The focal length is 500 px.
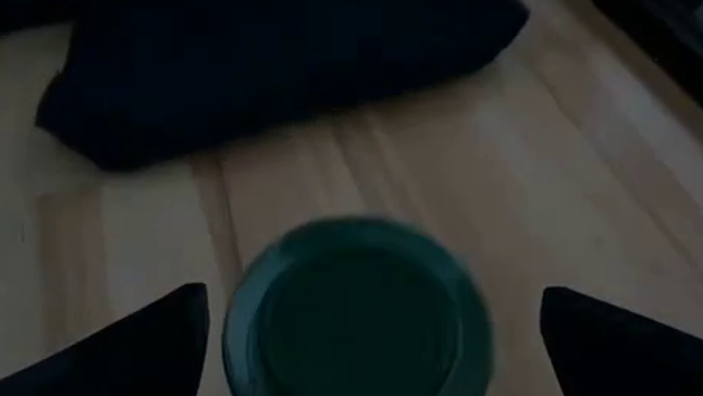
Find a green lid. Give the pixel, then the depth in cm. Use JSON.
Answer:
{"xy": [356, 331], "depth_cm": 8.4}

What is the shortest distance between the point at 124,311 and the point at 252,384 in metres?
0.14

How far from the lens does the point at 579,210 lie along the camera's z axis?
0.748ft

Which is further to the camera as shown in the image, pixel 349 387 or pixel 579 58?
pixel 579 58

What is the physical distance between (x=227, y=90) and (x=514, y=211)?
0.14 metres

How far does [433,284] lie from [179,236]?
15.8cm

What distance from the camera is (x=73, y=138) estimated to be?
0.23m

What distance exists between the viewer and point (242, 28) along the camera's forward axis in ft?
0.86

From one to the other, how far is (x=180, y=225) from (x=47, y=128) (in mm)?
81

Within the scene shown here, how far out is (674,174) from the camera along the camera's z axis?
0.24 metres

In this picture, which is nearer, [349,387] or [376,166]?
[349,387]

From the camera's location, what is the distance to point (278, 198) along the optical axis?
0.756 ft

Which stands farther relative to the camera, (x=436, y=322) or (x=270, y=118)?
(x=270, y=118)

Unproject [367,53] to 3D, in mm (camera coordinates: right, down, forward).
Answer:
(8, -72, 255)

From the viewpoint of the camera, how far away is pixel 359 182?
0.774 ft

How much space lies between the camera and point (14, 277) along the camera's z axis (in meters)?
0.21

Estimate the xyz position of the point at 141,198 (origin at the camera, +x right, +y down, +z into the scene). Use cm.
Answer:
(-9.7, 0.0, 23.1)

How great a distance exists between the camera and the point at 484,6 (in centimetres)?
26.8
